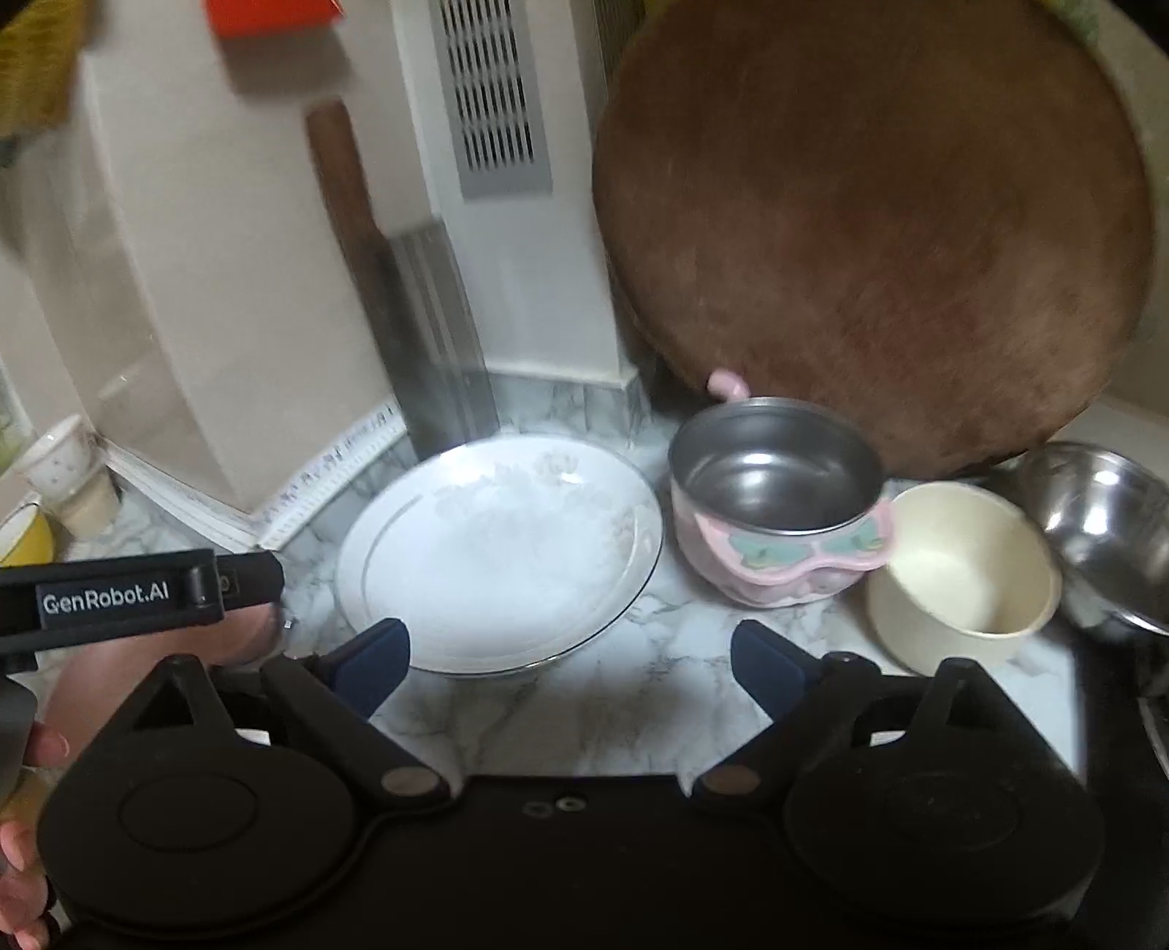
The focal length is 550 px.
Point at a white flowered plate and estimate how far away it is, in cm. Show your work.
Pixel: (505, 549)
Opposite edges: (340, 603), (659, 507)
Span in the image = sqrt((659 - 340)^2 + (603 - 507)^2) = 333 px
Physical span: about 20.9 cm
Distance from the camera = focal length * physical span / span in the image = 550 * 20.9 / 333 = 34.5 cm
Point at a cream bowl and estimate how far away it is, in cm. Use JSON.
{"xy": [968, 582], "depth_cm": 27.4}
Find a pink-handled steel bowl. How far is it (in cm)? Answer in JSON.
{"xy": [781, 506], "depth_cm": 32.3}
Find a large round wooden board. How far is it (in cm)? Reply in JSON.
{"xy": [890, 213], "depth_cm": 24.3}
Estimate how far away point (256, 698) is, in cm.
7.8
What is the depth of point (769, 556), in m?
0.242
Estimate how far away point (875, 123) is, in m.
0.211
